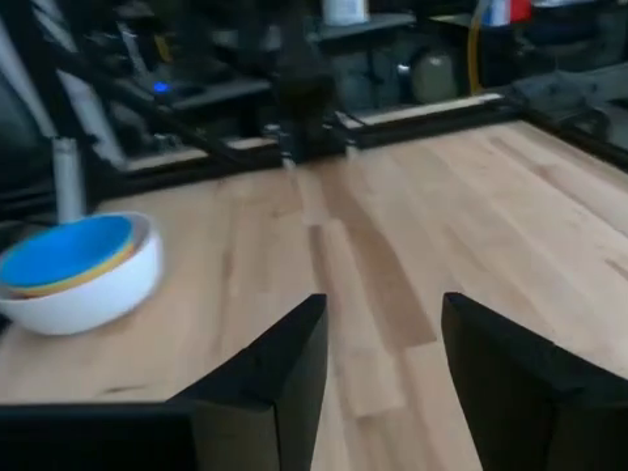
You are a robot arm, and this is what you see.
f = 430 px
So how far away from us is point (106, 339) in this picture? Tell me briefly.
About 41.6 cm from the camera.

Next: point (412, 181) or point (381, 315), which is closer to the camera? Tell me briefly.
Point (381, 315), by the look of it.

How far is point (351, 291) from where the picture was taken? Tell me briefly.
Roughly 41.1 cm.

